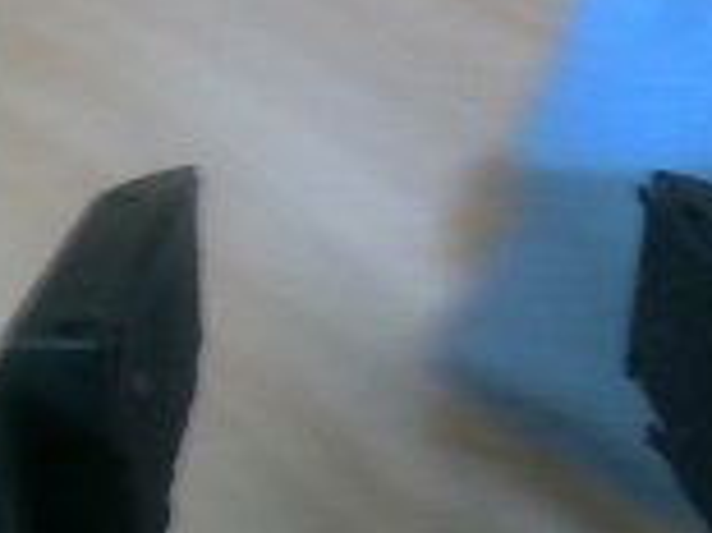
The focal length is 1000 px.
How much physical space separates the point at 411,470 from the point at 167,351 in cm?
7.9

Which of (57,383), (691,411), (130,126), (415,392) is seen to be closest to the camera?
(57,383)

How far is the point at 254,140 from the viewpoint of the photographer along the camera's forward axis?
7.33 inches

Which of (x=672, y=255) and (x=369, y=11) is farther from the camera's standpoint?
(x=369, y=11)

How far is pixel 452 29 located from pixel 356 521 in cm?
9.6

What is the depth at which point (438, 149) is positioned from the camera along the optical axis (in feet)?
0.604

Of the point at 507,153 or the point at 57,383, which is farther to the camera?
the point at 507,153

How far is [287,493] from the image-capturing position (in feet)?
0.519

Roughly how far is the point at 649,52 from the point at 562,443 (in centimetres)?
7.6

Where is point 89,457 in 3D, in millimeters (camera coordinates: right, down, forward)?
(-19, 14, 73)

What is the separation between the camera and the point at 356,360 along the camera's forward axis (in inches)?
6.57

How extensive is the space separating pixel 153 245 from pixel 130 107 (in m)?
0.112

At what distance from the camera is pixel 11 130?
0.622 ft

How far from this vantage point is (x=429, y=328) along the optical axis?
0.554ft

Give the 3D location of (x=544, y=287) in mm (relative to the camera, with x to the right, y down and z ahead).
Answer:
(29, 3, 155)

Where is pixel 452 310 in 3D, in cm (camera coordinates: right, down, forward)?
(1.6, 0.7, 17.0)

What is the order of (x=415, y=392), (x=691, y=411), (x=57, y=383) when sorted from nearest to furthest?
(x=57, y=383) < (x=691, y=411) < (x=415, y=392)

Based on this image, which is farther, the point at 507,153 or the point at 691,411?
the point at 507,153

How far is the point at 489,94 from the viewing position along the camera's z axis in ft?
0.618

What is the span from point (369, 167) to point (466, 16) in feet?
0.131

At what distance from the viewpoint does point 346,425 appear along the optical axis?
16.2cm

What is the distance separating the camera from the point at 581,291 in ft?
0.505
